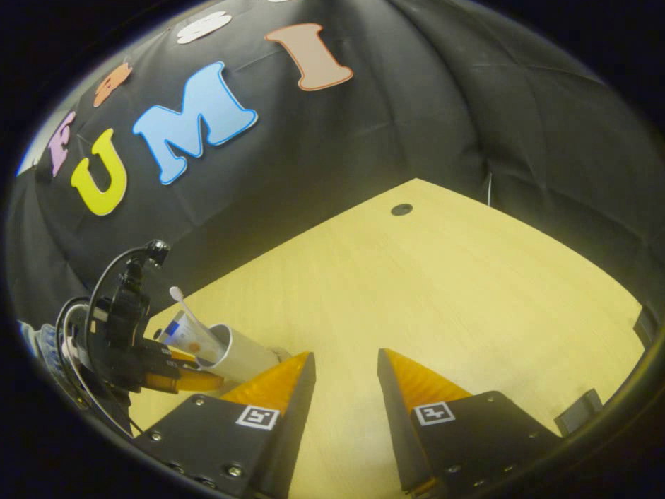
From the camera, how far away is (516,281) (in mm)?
235

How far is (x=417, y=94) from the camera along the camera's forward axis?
1.603ft

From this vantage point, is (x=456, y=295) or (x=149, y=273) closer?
(x=456, y=295)

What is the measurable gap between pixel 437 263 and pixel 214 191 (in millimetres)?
602

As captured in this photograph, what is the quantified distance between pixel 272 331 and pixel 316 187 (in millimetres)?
447

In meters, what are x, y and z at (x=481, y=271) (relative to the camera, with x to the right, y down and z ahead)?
(0.220, 0.035, 0.283)

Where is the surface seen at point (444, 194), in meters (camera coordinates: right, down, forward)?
(0.280, -0.162, 0.511)

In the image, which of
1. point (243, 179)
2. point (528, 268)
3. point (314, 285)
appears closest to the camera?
point (528, 268)

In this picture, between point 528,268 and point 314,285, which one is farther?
point 314,285

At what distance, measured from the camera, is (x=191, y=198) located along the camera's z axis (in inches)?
22.43

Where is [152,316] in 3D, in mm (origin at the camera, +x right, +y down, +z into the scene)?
(-795, 320, 726)

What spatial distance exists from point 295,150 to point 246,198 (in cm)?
20.5

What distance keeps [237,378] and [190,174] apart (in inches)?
23.79

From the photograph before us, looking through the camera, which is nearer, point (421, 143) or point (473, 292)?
point (473, 292)

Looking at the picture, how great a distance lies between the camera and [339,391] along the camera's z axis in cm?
22.7

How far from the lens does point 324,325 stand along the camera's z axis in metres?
0.33

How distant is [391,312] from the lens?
0.997ft

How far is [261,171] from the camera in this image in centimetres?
57.2

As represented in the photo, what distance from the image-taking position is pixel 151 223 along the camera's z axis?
573 mm

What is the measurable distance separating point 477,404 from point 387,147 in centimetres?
67.5

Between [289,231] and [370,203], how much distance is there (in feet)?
0.85

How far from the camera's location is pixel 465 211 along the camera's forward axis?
0.41m

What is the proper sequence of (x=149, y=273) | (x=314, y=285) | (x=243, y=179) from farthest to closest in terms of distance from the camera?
(x=149, y=273)
(x=243, y=179)
(x=314, y=285)
